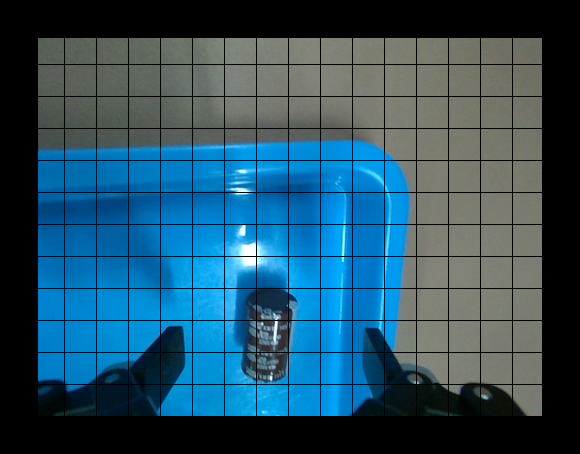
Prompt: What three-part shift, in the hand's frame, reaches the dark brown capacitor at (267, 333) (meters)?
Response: left by 0.003 m, then up by 0.006 m, then forward by 0.001 m

